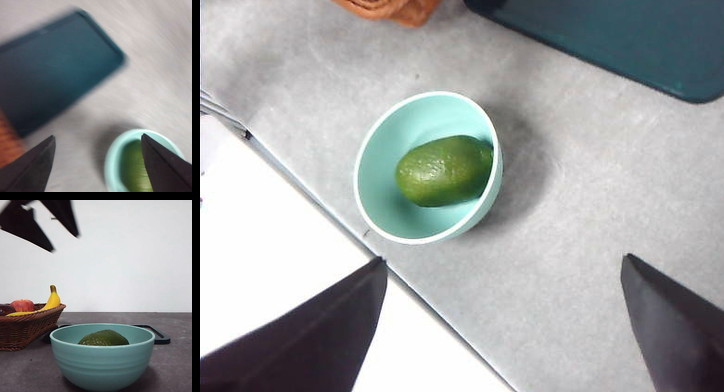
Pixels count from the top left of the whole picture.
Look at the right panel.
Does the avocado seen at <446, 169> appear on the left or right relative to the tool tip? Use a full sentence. Relative to the gripper, the avocado seen at <446, 169> is on the left.
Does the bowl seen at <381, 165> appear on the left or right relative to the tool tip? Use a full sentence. Relative to the gripper, the bowl seen at <381, 165> is on the left.
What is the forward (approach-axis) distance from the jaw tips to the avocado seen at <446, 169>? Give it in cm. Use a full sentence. To be level with the avocado seen at <446, 169>, the gripper must still advance 18.2 cm.
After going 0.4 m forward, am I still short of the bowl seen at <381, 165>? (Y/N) N
